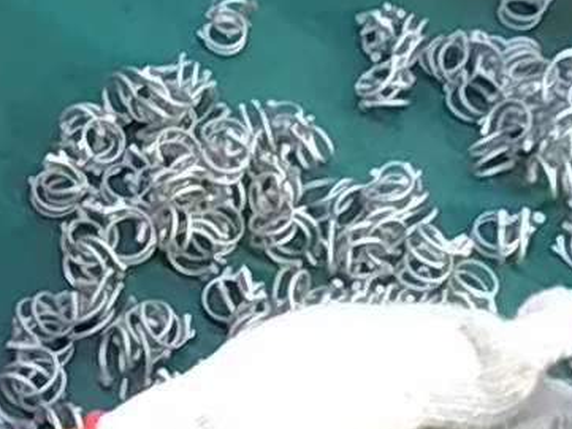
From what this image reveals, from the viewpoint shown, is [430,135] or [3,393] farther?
[430,135]

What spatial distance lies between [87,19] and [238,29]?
81 mm

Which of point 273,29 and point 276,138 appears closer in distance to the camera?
point 276,138

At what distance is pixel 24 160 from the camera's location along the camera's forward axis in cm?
42.9

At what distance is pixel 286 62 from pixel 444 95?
81 mm

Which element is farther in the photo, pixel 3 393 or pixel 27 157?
pixel 27 157

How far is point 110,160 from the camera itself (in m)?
0.422

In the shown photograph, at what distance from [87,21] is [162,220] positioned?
0.150 meters

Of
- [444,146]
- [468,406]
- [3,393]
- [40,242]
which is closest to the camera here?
[468,406]

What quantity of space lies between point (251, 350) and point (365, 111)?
22.5cm

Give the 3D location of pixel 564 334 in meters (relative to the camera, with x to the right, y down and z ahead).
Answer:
(0.065, 0.028, 0.224)

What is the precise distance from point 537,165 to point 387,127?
7.3cm

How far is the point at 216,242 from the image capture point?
0.402 meters

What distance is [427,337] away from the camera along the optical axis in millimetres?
247

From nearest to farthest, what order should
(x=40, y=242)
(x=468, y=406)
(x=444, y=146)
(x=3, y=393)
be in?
(x=468, y=406) → (x=3, y=393) → (x=40, y=242) → (x=444, y=146)

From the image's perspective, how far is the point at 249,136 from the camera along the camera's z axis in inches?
16.35

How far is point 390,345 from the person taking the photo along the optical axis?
0.252 m

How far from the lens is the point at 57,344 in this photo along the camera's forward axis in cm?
36.4

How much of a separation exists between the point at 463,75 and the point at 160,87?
0.150 metres

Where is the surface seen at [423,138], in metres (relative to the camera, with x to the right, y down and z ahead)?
(0.066, -0.037, 0.459)

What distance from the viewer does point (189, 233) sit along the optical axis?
399mm

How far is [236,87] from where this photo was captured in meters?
0.462

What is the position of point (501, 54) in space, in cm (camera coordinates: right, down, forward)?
(10.4, -7.8, 46.6)
